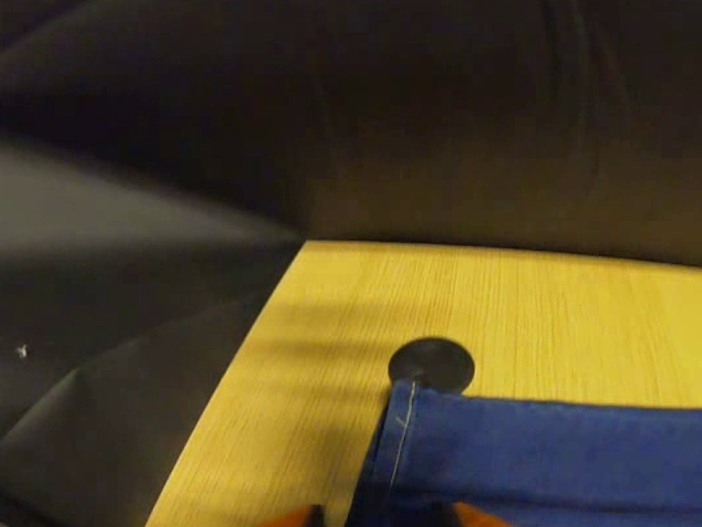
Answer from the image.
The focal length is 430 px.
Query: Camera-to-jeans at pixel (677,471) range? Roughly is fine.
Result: Roughly 16 cm.
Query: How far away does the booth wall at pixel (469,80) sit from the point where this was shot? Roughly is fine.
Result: Close to 19 cm.
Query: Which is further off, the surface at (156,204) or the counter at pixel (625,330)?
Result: The surface at (156,204) is the farther one.
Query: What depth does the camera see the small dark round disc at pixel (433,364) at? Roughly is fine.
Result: That's 27 cm.
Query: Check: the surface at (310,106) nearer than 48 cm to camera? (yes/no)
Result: yes
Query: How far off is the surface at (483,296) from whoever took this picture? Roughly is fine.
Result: 32 cm, roughly.
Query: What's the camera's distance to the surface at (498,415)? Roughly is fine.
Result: About 22 cm from the camera.
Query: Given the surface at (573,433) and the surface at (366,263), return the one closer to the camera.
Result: It's the surface at (573,433).
